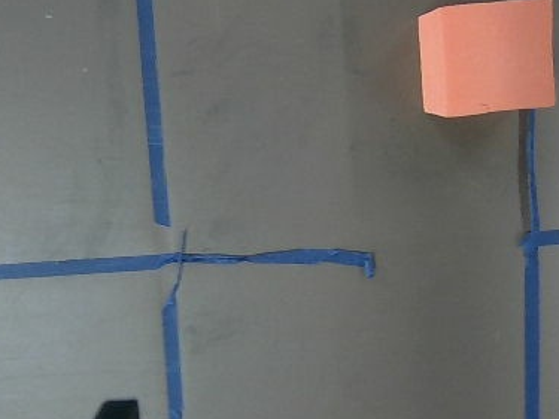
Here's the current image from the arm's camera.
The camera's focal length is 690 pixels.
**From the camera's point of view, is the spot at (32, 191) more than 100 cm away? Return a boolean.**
False

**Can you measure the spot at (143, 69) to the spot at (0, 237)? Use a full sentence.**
The segment joining the spot at (143, 69) and the spot at (0, 237) has a length of 14 cm.

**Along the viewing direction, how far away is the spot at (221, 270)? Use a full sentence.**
Seen from the camera, the spot at (221, 270) lies at a depth of 46 cm.

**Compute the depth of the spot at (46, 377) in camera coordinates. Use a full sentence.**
The distance between the lens and the spot at (46, 377) is 47 cm.

